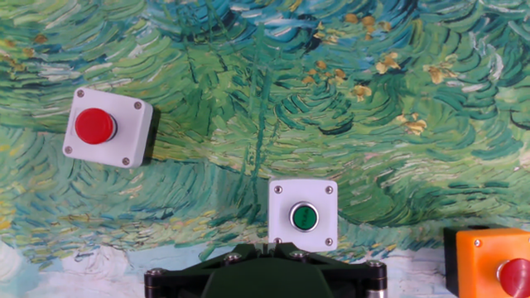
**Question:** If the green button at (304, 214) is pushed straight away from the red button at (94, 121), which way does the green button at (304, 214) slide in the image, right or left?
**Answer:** right

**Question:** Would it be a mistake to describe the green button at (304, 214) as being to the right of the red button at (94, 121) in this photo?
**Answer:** no

